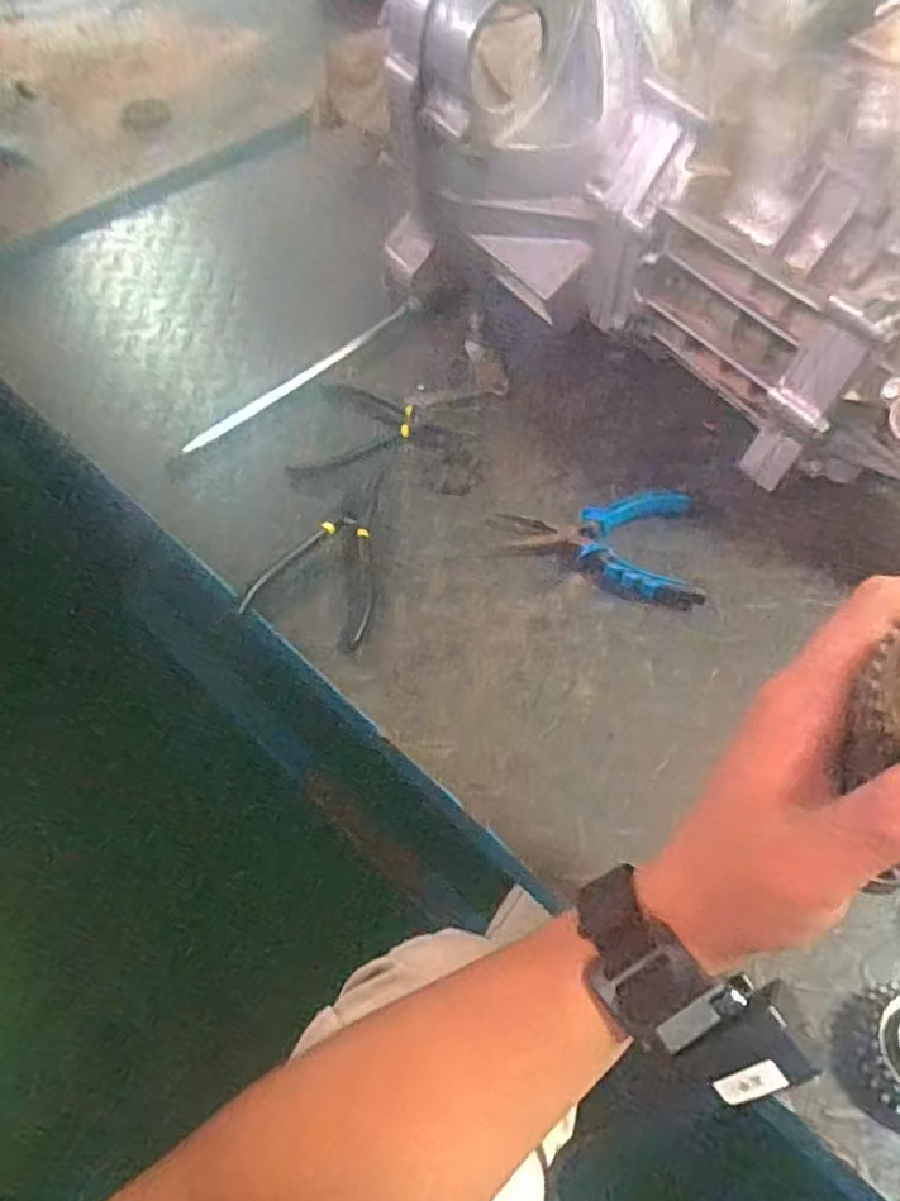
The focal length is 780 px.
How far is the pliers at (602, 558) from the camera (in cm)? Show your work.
Edge pixels: (505, 525), (691, 500)
Real size across the line of sight ≈ 13.5 cm
Size in the image = √((691 − 505)² + (525 − 500)²) = 188 px
Distance = focal length × real size / size in the image = 780 × 13.5 / 188 = 56.0 cm
